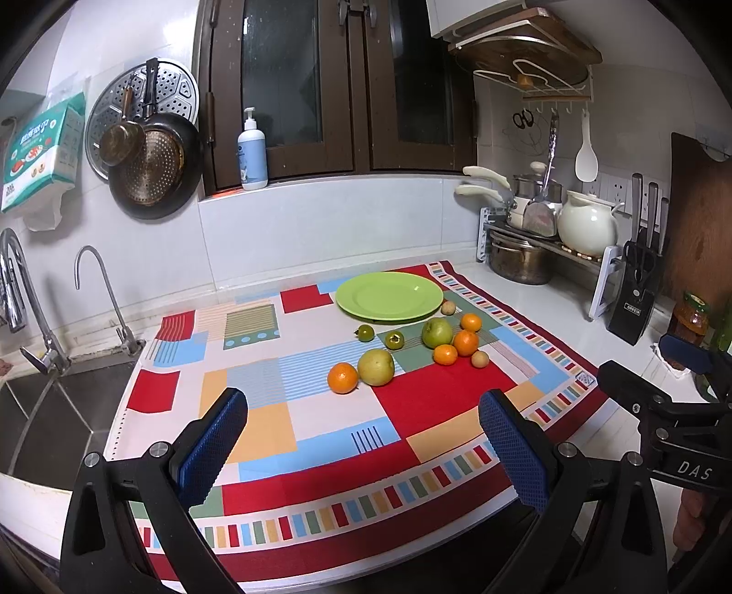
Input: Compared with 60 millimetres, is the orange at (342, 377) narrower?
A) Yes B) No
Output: A
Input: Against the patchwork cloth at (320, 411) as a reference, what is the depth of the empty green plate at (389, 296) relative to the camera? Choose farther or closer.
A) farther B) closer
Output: A
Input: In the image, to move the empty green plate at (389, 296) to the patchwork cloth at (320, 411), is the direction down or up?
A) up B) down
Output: B
